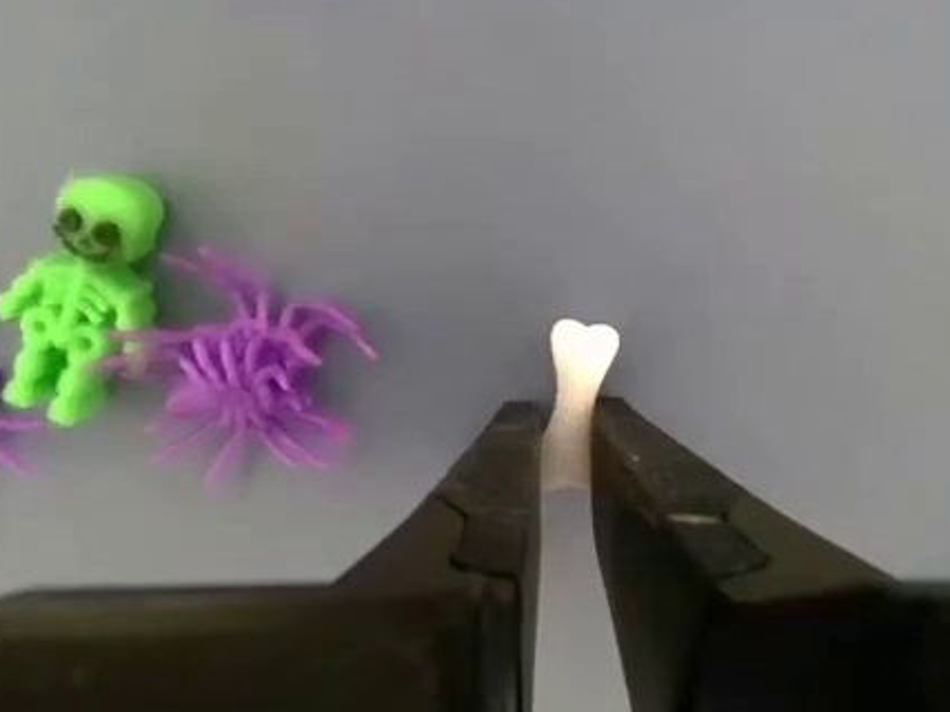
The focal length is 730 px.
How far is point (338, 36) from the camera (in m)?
0.096
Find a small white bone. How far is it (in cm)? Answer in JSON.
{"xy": [580, 342], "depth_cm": 10.5}
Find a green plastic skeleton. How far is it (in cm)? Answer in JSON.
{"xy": [78, 300], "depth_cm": 9.3}
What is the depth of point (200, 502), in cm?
11.1
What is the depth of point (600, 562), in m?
0.104
